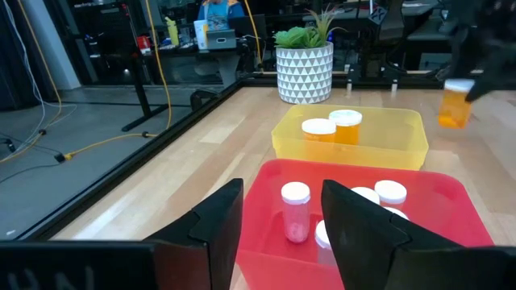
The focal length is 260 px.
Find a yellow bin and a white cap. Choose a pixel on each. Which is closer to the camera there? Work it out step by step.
Yellow bin: at (382, 134), depth ≈ 39.8 cm
White cap: at (294, 189), depth ≈ 24.7 cm
Depths: 24.7 < 39.8
Closer to the camera: white cap
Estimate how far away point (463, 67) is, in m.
0.397
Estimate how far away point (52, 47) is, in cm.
355.2
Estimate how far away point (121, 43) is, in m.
2.168
